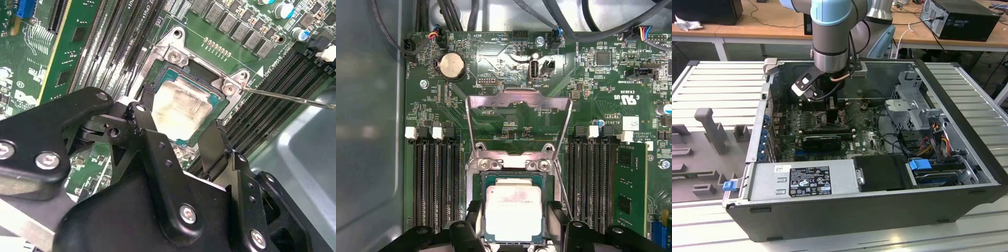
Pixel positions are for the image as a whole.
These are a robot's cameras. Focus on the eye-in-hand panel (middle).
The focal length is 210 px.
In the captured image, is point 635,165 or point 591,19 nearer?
point 635,165

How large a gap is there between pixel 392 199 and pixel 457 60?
11.9 cm

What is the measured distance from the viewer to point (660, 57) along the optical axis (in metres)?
0.167

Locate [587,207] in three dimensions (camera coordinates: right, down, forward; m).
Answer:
(0.067, 0.063, 0.165)

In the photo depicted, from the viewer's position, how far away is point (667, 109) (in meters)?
0.158

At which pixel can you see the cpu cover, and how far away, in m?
[517, 100], 0.166 m

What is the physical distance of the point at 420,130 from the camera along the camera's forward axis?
155mm

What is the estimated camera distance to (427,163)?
0.549ft

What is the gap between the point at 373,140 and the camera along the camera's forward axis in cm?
13.6

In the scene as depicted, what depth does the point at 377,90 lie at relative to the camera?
0.139 meters

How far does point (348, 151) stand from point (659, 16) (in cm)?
25.5

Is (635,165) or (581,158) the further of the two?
(581,158)

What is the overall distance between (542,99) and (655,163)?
4.12 inches

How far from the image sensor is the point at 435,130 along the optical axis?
0.502ft

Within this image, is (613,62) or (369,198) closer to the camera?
(369,198)

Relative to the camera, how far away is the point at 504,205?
0.518 feet

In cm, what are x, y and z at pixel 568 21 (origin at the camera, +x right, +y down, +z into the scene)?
(5.8, -9.4, 18.2)

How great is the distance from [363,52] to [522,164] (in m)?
0.131
